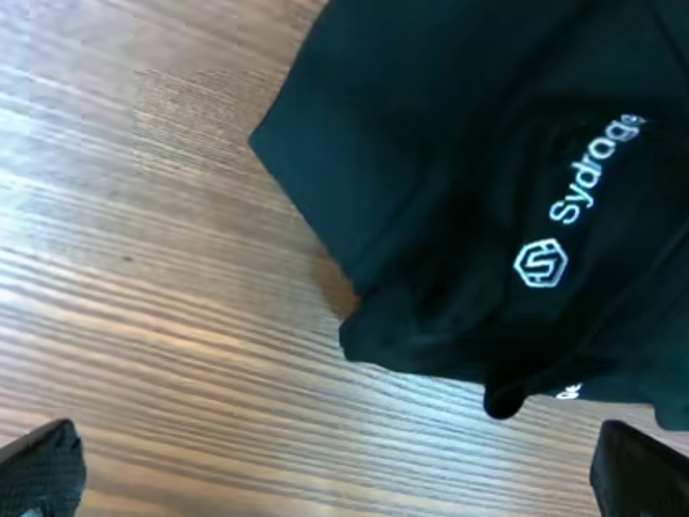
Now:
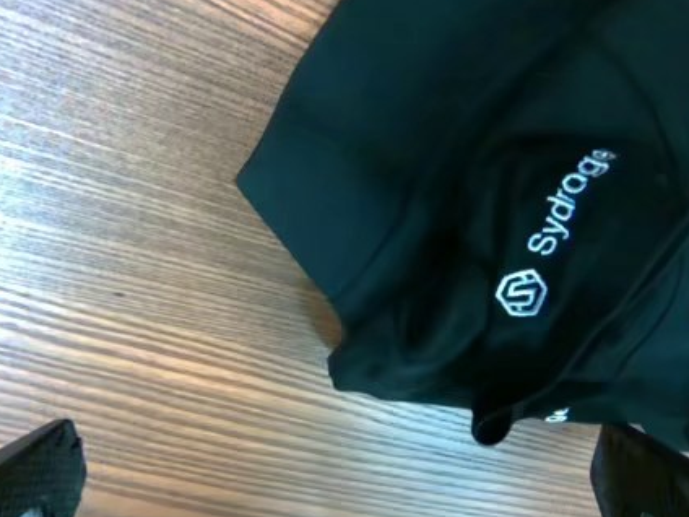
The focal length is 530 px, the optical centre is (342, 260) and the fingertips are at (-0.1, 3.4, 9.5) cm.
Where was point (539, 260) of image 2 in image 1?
[560, 229]
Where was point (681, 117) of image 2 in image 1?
out of view
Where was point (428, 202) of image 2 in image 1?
[448, 167]
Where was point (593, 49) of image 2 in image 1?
[630, 3]
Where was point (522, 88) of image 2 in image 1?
[551, 47]
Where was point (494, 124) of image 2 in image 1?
[523, 83]
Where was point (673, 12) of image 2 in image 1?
out of view
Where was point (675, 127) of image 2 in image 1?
out of view
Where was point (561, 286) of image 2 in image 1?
[582, 257]
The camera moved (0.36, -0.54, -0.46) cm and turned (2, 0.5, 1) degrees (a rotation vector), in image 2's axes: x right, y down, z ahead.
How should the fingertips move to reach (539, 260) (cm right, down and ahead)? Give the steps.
Match in image 1: (560, 229)
Lens distortion: small
Corrected for the turn = (560, 229) rotated by (-2, -0.5, -1) degrees = (554, 244)
Disparity in y = 244 - 260 = -16 px
Pixels from centre = 244 - 260 = -16 px
Depth = (focal length × move down - pixels from centre × move ahead) / disparity = (530 × (-0.54) - (-16) × (-0.46)) / (-16) = (-286.2 - 7.36) / (-16) = -293.56 / (-16) = 18.3 cm
Right of the camera = (x - centre x) × depth / focal length = (539 - 342) × 18.3 / 530 = 6.8 cm
Down from the camera = (y - centre y) × depth / focal length = (260 - 260) × 18.3 / 530 = 0.0 cm
Offset = (right, down, depth) - fingertips = (6.8, 0.0, 18.3) - (-0.1, 3.4, 9.5) = (6.9, -3.4, 8.8) cm
Between the fingers? no
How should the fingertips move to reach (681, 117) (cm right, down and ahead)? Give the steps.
Match in image 1: out of view, so can't triangulate
Depth by eye ≈ 16.2 cm
Right of the camera = (x - centre x) × depth / focal length = (681 - 342) × 16.2 / 530 = 10.4 cm
Down from the camera = (y - centre y) × depth / focal length = (117 - 260) × 16.2 / 530 = -4.4 cm
Offset = (right, down, depth) - fingertips = (10.4, -4.4, 16.2) - (-0.1, 3.4, 9.5) = (10.5, -7.8, 6.7) cm
Between the fingers? no
